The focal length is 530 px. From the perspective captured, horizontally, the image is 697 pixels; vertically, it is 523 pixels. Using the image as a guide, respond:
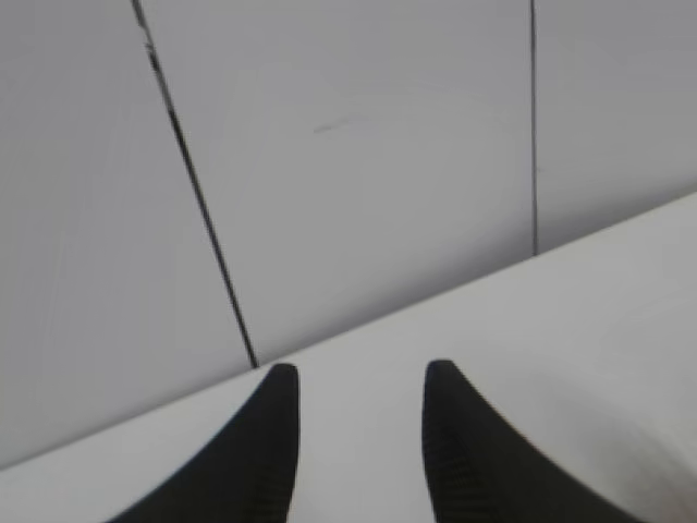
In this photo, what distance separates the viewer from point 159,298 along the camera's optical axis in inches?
20.03

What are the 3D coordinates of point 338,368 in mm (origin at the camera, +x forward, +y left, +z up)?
(554, 11, -129)

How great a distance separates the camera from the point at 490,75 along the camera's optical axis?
1.796 ft

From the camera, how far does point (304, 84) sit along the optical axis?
1.560 ft

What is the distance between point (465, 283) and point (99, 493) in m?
0.439

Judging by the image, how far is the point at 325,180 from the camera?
0.523 metres

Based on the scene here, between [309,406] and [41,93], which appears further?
[309,406]

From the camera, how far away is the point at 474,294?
62.3cm

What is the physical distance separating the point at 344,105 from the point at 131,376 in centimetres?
33.7

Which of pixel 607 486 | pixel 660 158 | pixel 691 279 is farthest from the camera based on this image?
pixel 660 158

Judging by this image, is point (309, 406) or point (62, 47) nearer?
point (62, 47)

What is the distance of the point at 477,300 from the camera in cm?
61.3

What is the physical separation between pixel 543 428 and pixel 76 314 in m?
0.415

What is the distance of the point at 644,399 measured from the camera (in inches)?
17.56

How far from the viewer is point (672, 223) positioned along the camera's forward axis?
0.681 metres

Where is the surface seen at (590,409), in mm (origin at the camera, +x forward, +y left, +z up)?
(447, -200, -137)

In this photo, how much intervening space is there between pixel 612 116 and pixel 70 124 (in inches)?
22.73

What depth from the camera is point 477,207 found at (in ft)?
2.019

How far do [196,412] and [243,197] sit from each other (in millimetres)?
221

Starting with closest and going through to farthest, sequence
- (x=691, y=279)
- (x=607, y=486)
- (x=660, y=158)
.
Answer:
(x=607, y=486)
(x=691, y=279)
(x=660, y=158)

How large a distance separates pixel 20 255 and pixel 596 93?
1.993 ft

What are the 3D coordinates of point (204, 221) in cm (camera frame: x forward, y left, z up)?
(49.4, 13.3, 2.0)

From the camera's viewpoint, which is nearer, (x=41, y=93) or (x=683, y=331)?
(x=41, y=93)
